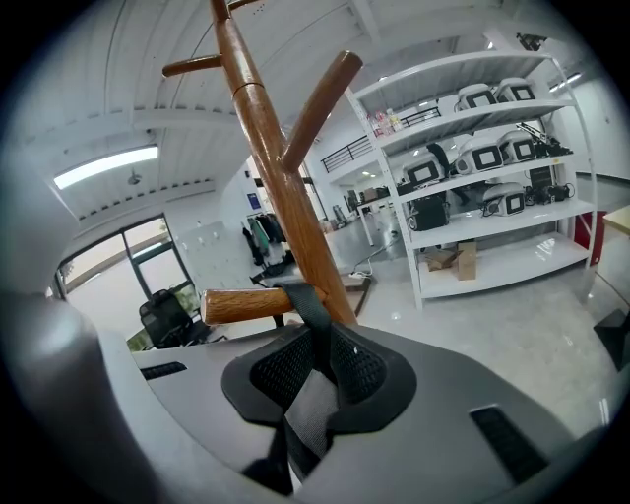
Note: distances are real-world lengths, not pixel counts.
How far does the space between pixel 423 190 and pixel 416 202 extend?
0.301 metres

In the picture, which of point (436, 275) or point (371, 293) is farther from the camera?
point (371, 293)

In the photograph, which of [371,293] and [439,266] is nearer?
[439,266]

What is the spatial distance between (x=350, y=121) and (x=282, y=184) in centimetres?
823.2

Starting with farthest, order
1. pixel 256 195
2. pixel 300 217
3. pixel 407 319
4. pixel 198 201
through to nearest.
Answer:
pixel 256 195, pixel 198 201, pixel 407 319, pixel 300 217

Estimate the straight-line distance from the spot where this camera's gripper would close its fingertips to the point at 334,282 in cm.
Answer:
4.0

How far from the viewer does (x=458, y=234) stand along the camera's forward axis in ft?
2.661

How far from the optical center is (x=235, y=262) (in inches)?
105.34

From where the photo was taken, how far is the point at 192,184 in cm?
239.7

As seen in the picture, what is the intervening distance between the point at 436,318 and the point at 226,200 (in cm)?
419.5

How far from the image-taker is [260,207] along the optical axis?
12.540ft

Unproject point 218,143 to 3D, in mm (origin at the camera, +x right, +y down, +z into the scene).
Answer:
(-1608, -1689, 1771)

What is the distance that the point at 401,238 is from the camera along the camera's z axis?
2.252m

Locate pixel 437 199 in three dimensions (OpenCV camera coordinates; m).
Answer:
(0.959, -0.417, 0.998)

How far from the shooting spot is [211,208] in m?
2.779

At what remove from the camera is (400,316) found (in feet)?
3.989

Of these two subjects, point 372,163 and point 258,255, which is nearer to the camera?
point 258,255

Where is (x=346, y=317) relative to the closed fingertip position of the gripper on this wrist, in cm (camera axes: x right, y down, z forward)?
(3.3, 1.5, 3.6)

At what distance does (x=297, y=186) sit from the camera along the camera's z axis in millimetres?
111

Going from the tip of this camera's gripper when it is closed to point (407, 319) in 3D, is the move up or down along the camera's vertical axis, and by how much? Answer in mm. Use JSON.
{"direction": "down", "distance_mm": 561}

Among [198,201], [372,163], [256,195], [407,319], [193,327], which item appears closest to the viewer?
[407,319]

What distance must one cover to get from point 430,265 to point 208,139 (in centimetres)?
329.7

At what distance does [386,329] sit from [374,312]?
25.8cm

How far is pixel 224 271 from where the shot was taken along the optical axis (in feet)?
8.113

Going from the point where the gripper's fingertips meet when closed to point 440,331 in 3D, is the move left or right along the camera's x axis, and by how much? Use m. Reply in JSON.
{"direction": "right", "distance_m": 0.925}

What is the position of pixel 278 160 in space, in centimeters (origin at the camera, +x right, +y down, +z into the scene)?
(-3.2, -6.9, 10.3)

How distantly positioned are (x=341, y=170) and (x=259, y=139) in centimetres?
790.9
